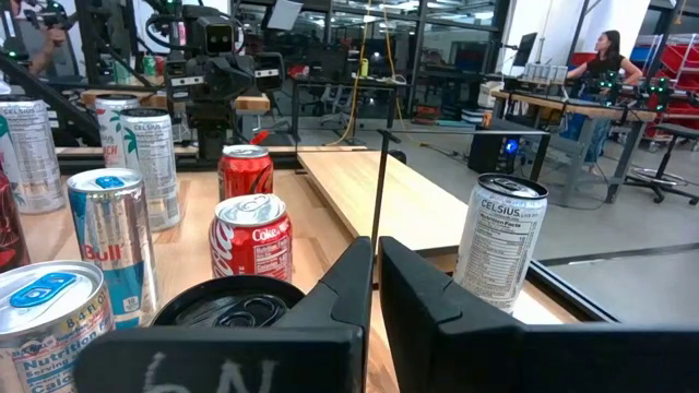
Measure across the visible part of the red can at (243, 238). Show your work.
Actual size ≈ 5.9 cm
Opposite edges: (210, 238), (291, 238)
Size in the image = 291 - 210 = 81 px
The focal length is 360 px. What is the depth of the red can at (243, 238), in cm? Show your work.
Depth = focal length · actual size / size in the image = 360 · 5.9 / 81 = 26.2 cm
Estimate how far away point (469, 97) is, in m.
4.861
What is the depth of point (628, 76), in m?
3.173
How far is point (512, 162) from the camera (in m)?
3.440
